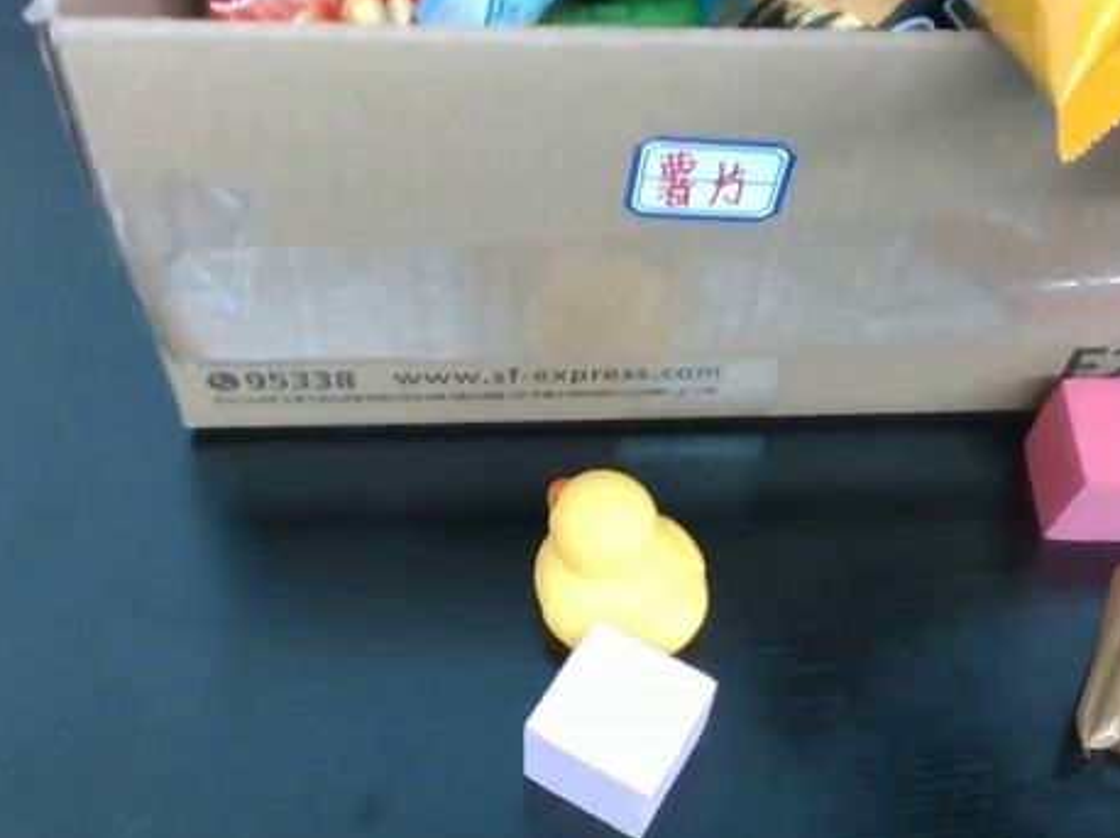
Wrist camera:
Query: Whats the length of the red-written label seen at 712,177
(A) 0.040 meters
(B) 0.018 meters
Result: A
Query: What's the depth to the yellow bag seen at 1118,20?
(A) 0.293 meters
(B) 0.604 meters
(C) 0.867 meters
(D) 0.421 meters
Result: A
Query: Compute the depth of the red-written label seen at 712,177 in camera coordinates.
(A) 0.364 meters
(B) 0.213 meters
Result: A
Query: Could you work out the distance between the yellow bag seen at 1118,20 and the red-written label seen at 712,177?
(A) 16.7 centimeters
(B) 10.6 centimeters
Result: B
